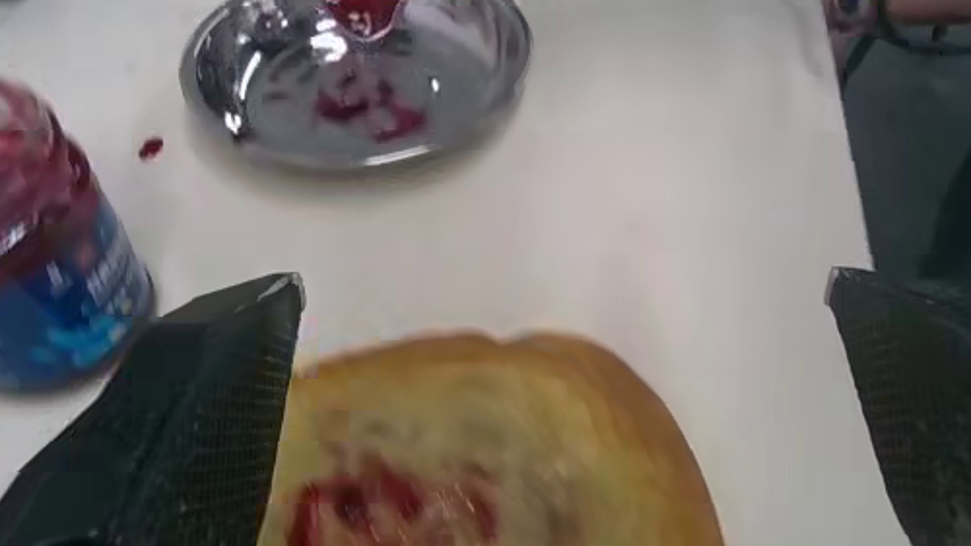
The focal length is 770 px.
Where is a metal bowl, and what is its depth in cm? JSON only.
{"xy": [292, 88], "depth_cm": 32.8}
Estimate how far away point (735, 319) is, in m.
0.25
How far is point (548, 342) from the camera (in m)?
0.22
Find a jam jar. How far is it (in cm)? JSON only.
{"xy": [10, 257], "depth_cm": 19.3}
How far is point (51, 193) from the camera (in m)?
0.20
